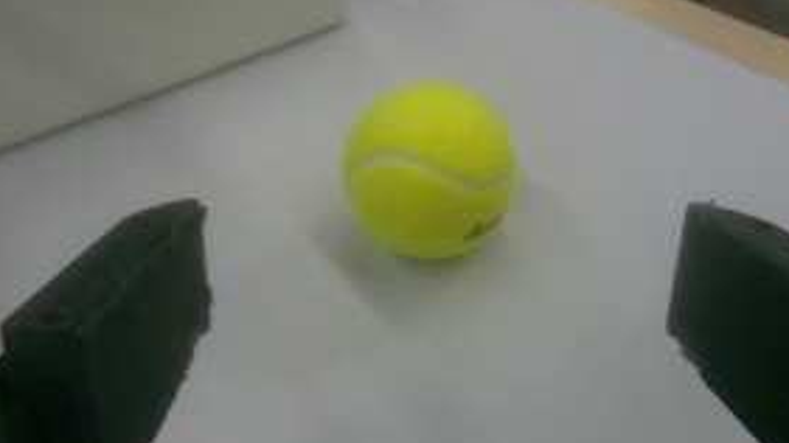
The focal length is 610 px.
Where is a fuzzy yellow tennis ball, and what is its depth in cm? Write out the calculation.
Location: (428, 155)
Edge pixels: (429, 82), (429, 256)
Size in the image = 256 − 82 = 174 px
Actual size ≈ 6.4 cm
Depth = focal length × actual size / size in the image = 610 × 6.4 / 174 = 22.4 cm
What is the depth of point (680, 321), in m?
0.096
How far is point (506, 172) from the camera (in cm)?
22.3
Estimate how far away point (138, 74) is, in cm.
31.5
